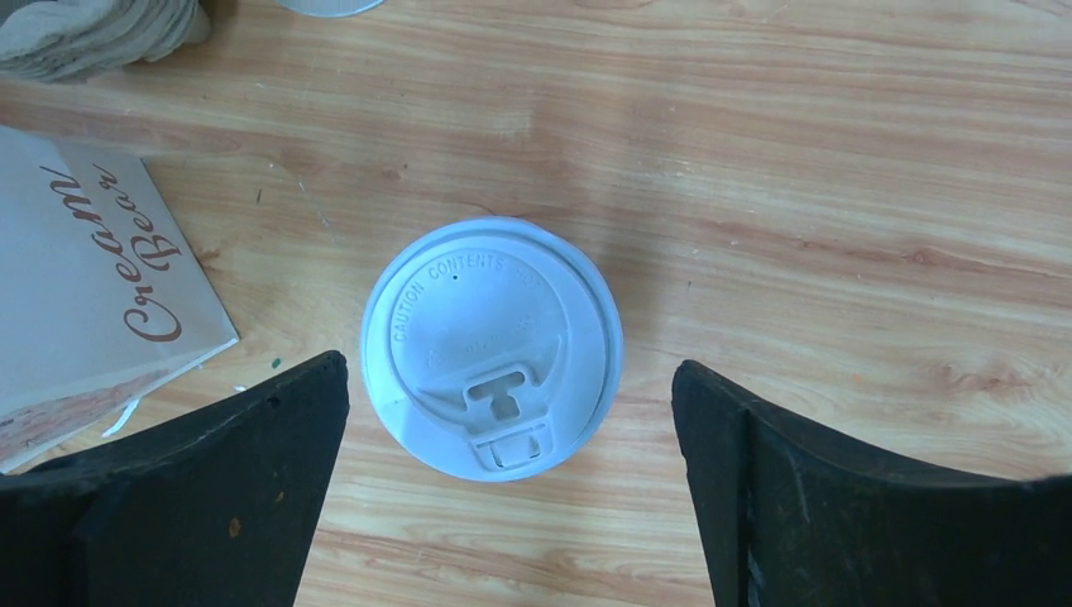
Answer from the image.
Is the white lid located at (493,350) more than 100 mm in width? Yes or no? no
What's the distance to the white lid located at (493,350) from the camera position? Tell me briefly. Roughly 151 mm.
